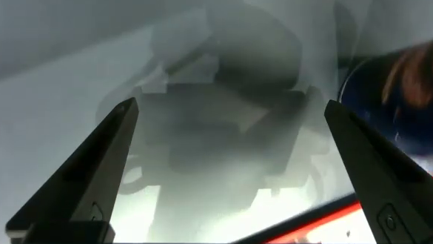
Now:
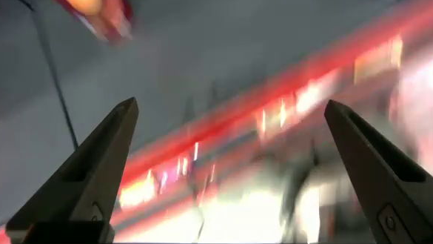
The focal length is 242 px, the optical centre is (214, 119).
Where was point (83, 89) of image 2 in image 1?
out of view
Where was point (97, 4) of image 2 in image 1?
out of view
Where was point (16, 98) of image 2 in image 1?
out of view
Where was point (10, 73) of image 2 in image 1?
out of view
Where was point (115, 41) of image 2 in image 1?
out of view
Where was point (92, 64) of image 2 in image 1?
out of view
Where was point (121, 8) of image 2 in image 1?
out of view
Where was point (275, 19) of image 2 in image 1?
[171, 146]
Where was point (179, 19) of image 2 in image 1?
out of view
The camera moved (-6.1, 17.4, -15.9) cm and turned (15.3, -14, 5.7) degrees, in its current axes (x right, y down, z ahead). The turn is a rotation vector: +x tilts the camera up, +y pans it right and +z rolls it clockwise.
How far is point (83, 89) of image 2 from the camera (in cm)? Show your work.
Match in image 1: out of view, so can't triangulate
Estimated depth ≈ 32.7 cm
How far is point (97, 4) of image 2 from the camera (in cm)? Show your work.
Match in image 1: out of view, so can't triangulate
Estimated depth ≈ 26.2 cm
